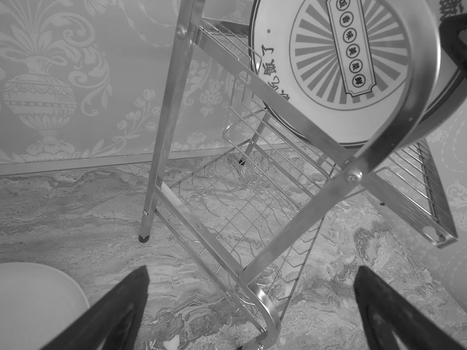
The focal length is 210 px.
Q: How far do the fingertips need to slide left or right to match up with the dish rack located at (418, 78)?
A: Right by 8.1 cm.
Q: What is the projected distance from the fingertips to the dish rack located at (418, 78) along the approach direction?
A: Around 4.4 cm.
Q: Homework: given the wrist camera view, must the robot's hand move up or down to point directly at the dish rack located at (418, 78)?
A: Up.
